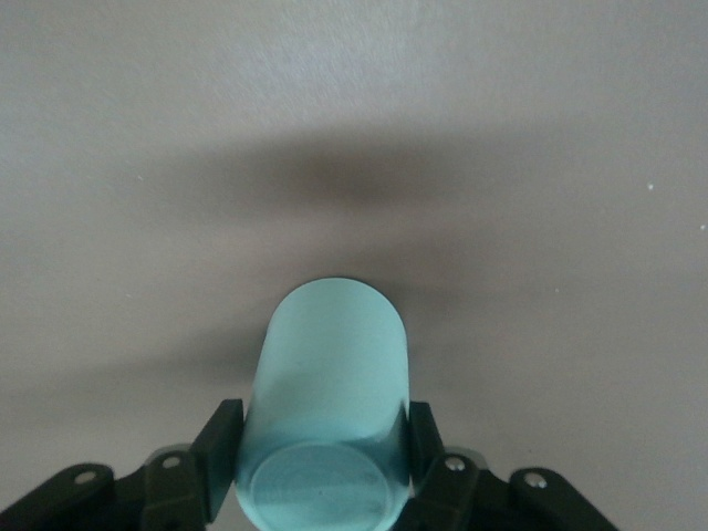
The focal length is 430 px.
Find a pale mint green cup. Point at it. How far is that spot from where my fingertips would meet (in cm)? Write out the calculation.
Where the fingertips would meet: pixel (328, 423), depth ≈ 16.4 cm
Pale mint green cup: pixel (323, 456), depth ≈ 12.1 cm
Ahead = object depth - fingertip depth = 12.1 - 16.4 = -4.3 cm
Right of the fingertips ≈ 0.1 cm
Down from the fingertips ≈ -0.6 cm
Distance = √(ahead² + right² + down²) = √((-4.3)² + 0.1² + (-0.6)²) = 4.3 cm
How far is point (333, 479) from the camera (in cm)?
12.4
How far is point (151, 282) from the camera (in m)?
0.20
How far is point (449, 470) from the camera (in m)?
0.11
